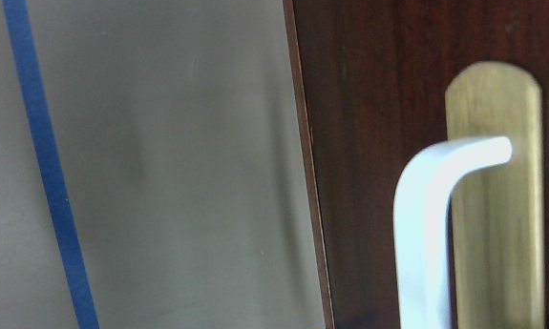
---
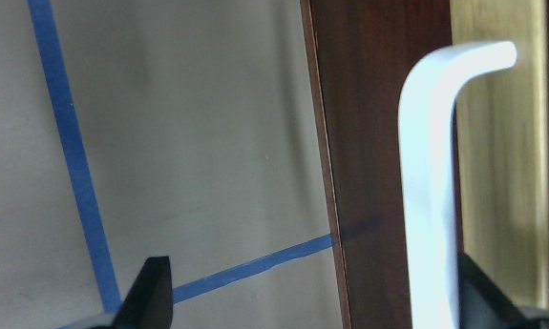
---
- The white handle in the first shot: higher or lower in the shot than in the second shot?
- lower
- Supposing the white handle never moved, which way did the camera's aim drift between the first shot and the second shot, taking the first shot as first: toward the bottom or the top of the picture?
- the bottom
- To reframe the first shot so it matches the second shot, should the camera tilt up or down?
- down
